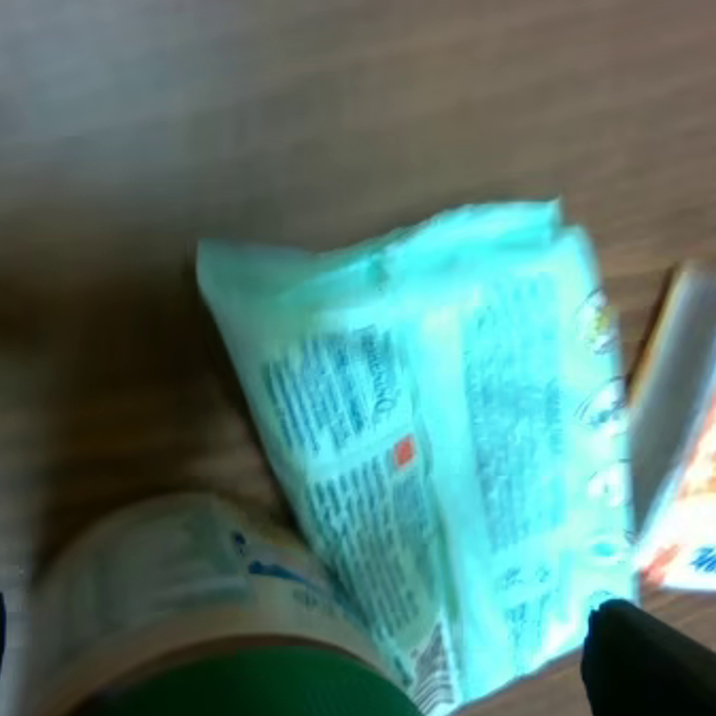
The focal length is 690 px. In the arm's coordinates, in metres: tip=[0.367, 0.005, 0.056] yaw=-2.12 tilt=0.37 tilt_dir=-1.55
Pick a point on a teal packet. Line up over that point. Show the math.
Teal packet: pixel (423, 349)
Where the gripper would land: (287, 615)
Gap right in the image ≈ 0.035 m
Gap up in the image ≈ 0.032 m
Image right, in the arm's axes = (cos(yaw), sin(yaw)) = (cos(-2.12), sin(-2.12)) = (-0.522, -0.853)
Image up, in the arm's axes = (-sin(yaw), cos(yaw)) = (0.853, -0.522)
Move = gap right × image right + gap up × image up = 0.035 × (-0.522, -0.853) + 0.032 × (0.853, -0.522) = (0.009, -0.047) m
Target = tip + move = (0.367, 0.005) + (0.009, -0.047) = (0.376, -0.042) m
Distance to move = √(0.009² + (-0.047)²) = 0.048 m
Lined up to begin with (within 0.02 m)? 0.048 ≥ 0.02, so no
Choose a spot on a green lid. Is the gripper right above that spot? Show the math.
Green lid: pixel (292, 704)
Where the gripper would land: (287, 615)
Gap right in the image ≈ -0.003 m
Gap up in the image ≈ -0.004 m
Image right, in the arm's axes = (cos(yaw), sin(yaw)) = (cos(-2.12), sin(-2.12)) = (-0.522, -0.853)
Image up, in the arm's axes = (-sin(yaw), cos(yaw)) = (0.853, -0.522)
Move = gap right × image right + gap up × image up = -0.003 × (-0.522, -0.853) + (-0.004) × (0.853, -0.522) = (-0.002, 0.005) m
Target = tip + move = (0.367, 0.005) + (-0.002, 0.005) = (0.365, 0.010) m
Distance to move = √((-0.002)² + 0.005²) = 0.005 m
Lined up (within 0.02 m)? 0.005 < 0.02, so yes
